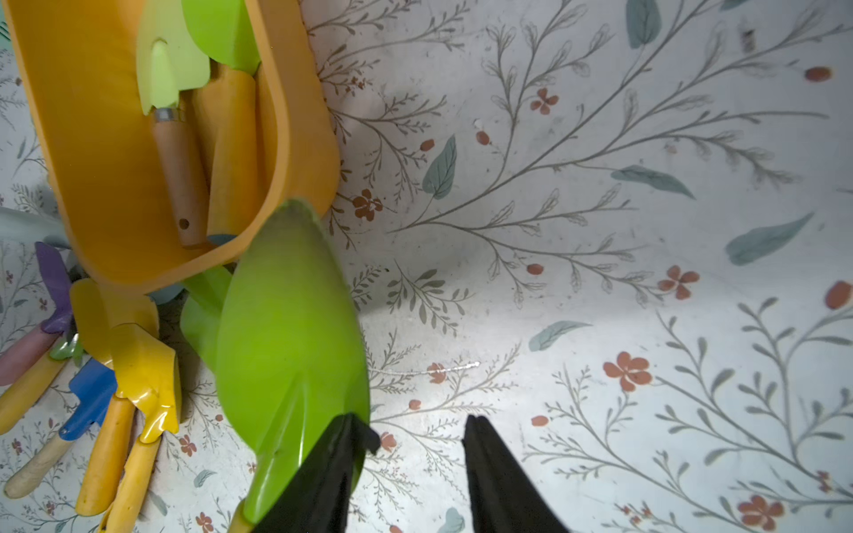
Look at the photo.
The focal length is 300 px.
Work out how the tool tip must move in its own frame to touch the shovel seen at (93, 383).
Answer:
You'd move 0.298m to the left, 0.132m down and 0.136m forward.
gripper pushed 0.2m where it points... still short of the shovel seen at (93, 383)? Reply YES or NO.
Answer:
NO
